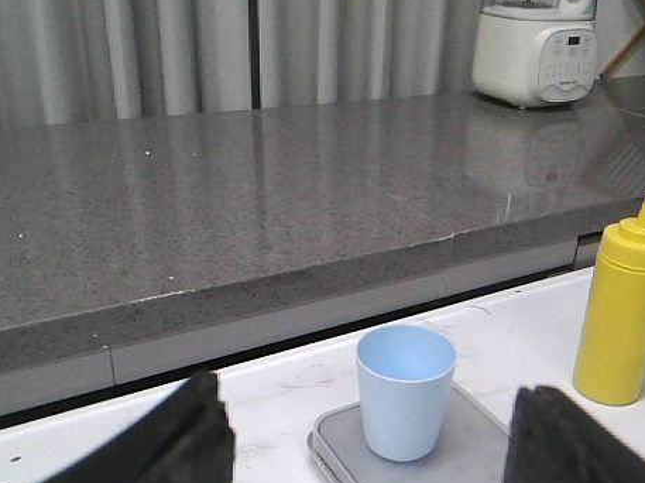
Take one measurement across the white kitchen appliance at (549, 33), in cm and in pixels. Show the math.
Actual size ≈ 22.0 cm
Opposite edges: (477, 30), (595, 35)
Apparent size = √((595 - 477)² + (35 - 30)²) = 118 px
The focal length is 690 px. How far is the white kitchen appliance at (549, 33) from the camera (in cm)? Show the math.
Depth = focal length × actual size / apparent size = 690 × 22.0 / 118 = 128.6 cm
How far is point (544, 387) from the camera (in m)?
0.109
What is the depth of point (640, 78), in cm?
172.9
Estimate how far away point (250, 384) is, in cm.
67.1
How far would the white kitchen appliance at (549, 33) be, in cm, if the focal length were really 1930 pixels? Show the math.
Depth = focal length × actual size / apparent size = 1930 × 22.0 / 118 = 359.8 cm
